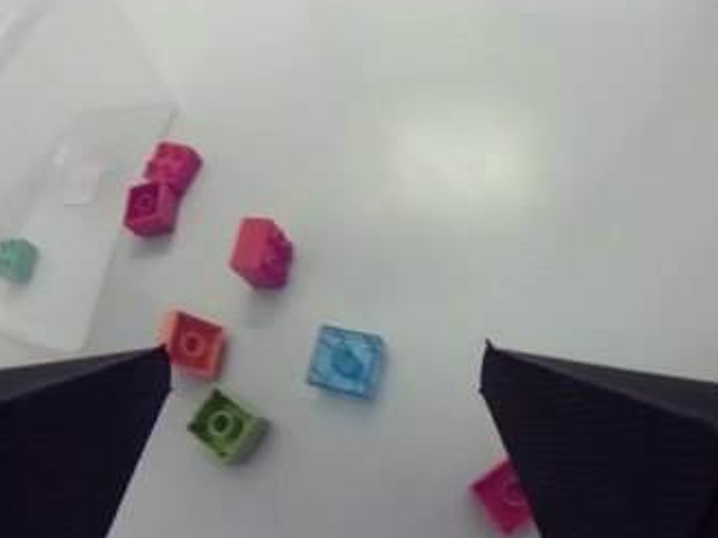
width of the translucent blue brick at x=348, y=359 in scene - 35 mm
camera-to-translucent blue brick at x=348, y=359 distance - 244 mm
